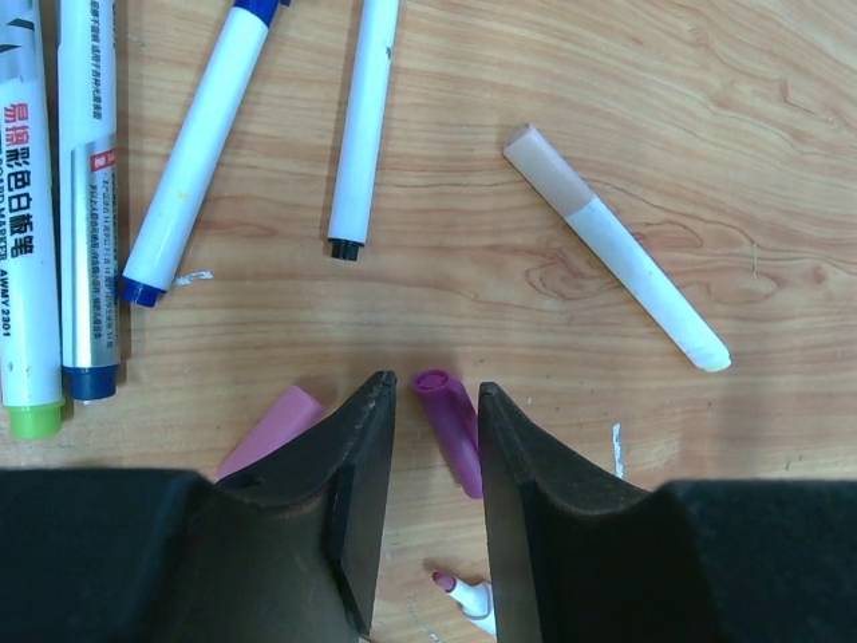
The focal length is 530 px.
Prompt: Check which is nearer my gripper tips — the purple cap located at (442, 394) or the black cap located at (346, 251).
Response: The purple cap is nearer.

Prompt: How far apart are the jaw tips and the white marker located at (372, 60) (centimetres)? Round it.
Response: 9 cm, roughly.

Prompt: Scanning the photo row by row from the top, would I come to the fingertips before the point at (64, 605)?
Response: Yes.

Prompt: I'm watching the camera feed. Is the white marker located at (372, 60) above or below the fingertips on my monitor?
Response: In the 2D image, the white marker located at (372, 60) is above the fingertips.

